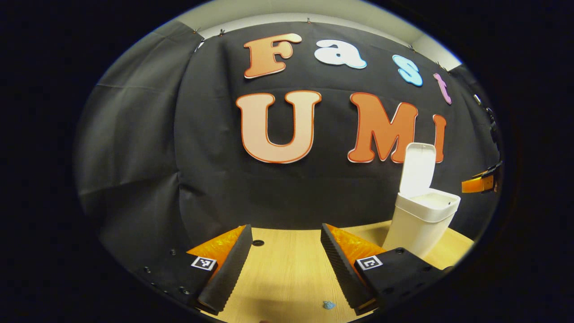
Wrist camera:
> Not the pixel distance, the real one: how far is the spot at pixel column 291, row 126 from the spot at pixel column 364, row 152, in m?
0.305 m
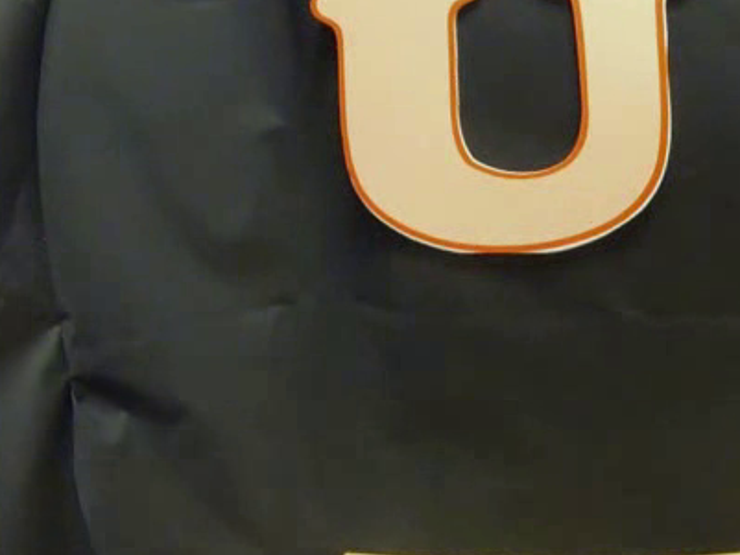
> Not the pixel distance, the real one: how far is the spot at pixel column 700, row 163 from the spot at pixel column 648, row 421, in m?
0.264 m
